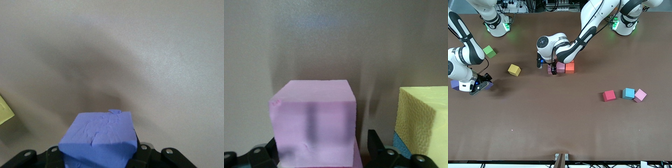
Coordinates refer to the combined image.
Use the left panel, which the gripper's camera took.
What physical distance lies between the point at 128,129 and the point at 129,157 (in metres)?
0.023

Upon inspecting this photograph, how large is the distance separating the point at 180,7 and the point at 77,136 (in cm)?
18.8

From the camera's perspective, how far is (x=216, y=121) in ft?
0.621

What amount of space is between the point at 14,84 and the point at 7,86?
13 mm

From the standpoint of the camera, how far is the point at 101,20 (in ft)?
0.598

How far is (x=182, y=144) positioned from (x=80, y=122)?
0.162 meters

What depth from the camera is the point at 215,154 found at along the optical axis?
19.9 centimetres

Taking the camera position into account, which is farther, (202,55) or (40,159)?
(202,55)

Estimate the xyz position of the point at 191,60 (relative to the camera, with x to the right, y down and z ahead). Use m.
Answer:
(0.104, -0.033, 0.178)

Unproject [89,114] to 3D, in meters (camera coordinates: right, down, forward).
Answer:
(-0.025, 0.032, 0.148)

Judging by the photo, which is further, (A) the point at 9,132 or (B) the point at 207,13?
(A) the point at 9,132

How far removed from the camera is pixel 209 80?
0.591ft

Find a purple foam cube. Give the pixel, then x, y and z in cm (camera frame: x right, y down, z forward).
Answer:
(99, 138), at (-1.0, 4.3, 10.7)

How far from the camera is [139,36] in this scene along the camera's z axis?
0.180 metres

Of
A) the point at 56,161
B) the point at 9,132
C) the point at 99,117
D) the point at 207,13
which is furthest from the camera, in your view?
the point at 9,132

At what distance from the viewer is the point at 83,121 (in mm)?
134

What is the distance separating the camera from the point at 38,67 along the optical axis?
206 mm

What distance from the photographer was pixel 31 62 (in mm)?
207
